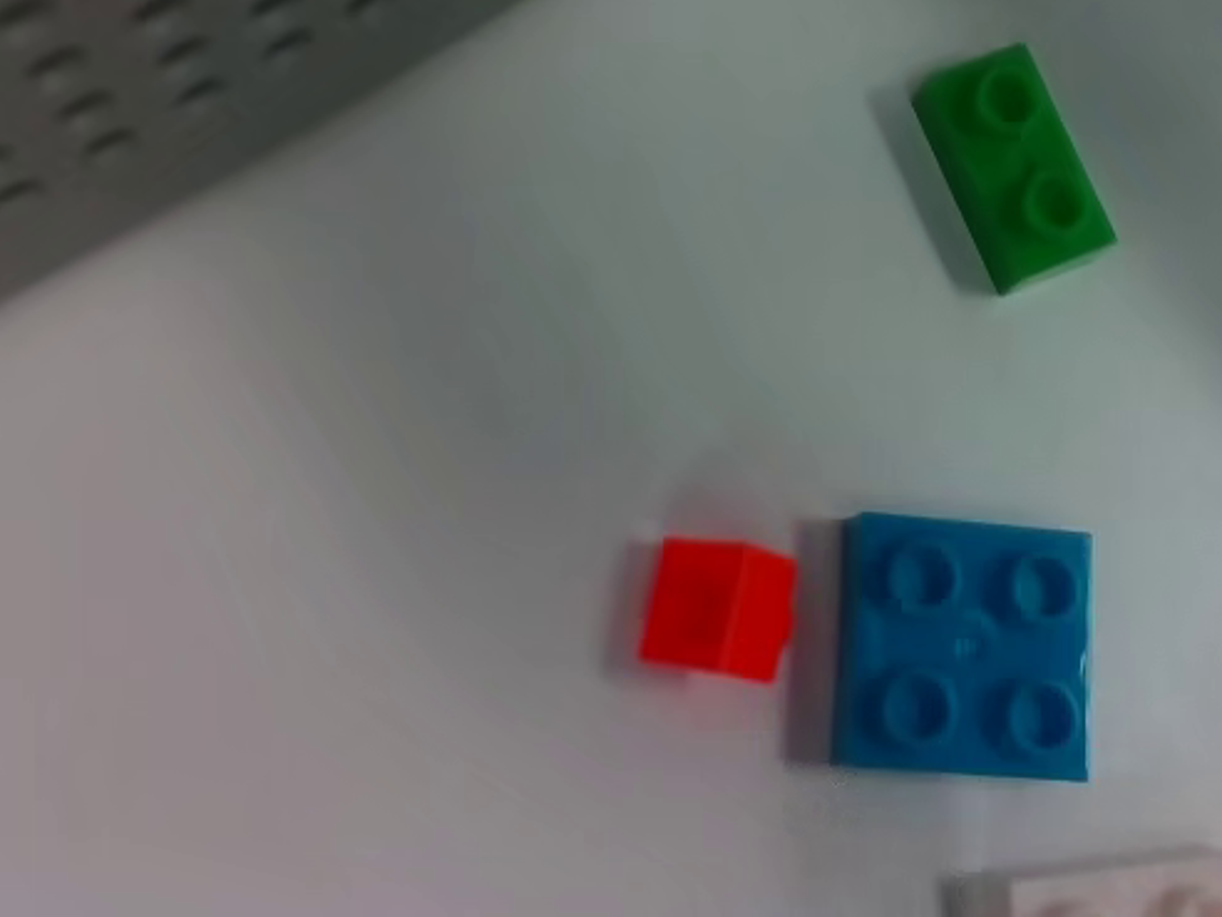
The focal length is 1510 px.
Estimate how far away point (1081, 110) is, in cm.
21.8
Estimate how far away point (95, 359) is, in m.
0.186
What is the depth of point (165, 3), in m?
0.136
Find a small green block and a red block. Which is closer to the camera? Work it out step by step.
Small green block: at (1017, 177), depth ≈ 20.4 cm
Red block: at (719, 617), depth ≈ 18.0 cm
Depths: 18.0 < 20.4
Answer: red block
